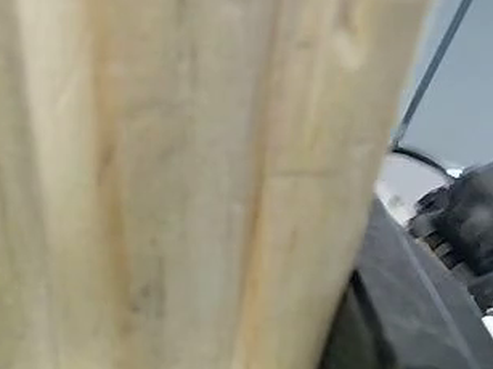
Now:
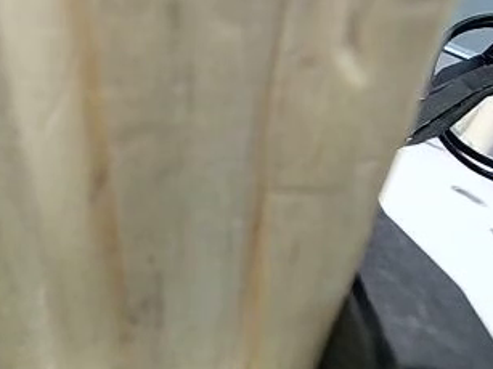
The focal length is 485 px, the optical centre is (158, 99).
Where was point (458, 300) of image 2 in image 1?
on the gripper
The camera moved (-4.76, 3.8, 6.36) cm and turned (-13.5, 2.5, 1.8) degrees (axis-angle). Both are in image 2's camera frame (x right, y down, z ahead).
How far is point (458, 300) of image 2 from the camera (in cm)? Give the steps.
In image 1: it moves with the camera, so can't triangulate
Depth ≈ 5.5 cm
